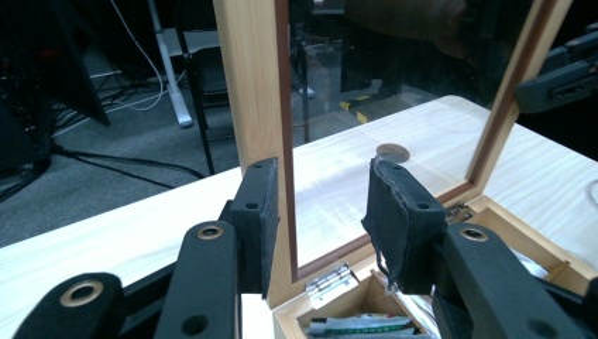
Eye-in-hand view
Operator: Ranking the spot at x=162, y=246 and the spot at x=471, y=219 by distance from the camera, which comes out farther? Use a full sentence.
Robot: For the spot at x=162, y=246 versus the spot at x=471, y=219, the deeper object is the spot at x=162, y=246.
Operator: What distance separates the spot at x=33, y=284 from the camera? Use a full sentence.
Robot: The spot at x=33, y=284 has a depth from the camera of 29.9 cm.
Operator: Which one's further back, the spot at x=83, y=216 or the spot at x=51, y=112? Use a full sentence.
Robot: Between the spot at x=83, y=216 and the spot at x=51, y=112, the one lying at greater depth is the spot at x=51, y=112.
